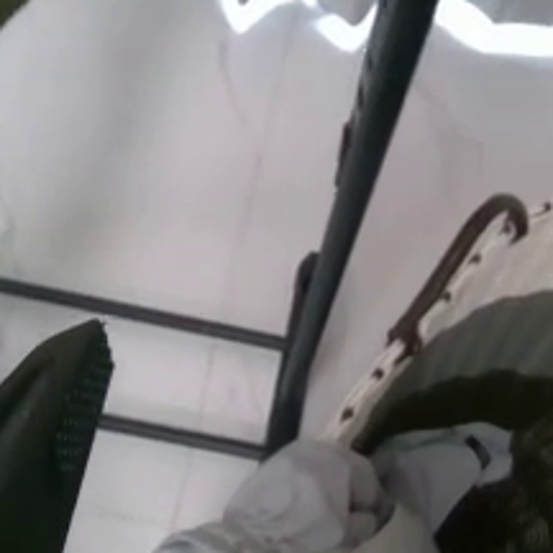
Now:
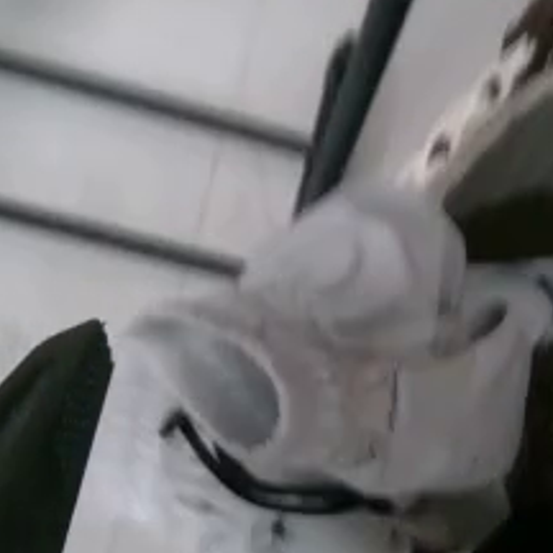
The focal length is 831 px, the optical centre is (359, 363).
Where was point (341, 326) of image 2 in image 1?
[286, 539]
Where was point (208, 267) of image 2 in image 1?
[209, 444]
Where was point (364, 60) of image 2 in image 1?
[313, 308]
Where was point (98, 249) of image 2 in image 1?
[121, 437]
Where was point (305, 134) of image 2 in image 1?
[280, 336]
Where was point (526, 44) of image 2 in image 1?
[399, 341]
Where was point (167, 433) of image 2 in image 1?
out of view
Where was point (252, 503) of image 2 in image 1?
out of view
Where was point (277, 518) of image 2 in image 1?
out of view
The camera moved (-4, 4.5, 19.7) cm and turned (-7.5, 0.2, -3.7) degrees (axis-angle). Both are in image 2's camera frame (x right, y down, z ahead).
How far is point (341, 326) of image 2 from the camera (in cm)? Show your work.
In image 1: (286, 539)
Lens distortion: small
Corrected for the turn = (286, 539) rotated by (7.5, -0.2, 3.7) degrees = (277, 423)
Disparity in y = 423 - 326 = 97 px
Pixels from centre = 423 - 363 = 60 px
Depth = (focal length × move down - pixels from centre × move ahead) / disparity = (831 × 4.5 - 60 × 19.7) / 97 = (3739.5 - 1182) / 97 = 2557.5 / 97 = 26.4 cm
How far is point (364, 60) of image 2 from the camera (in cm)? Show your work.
In image 1: (313, 308)
Lens distortion: small
Corrected for the turn = (313, 308) rotated by (7.5, -0.2, 3.7) degrees = (317, 194)
Disparity in y = 194 - 60 = 134 px
Pixels from centre = 194 - 363 = -169 px
Depth = (focal length × move down - pixels from centre × move ahead) / disparity = (831 × 4.5 - (-169) × 19.7) / 134 = (3739.5 - (-3329.3)) / 134 = 7068.8 / 134 = 52.8 cm
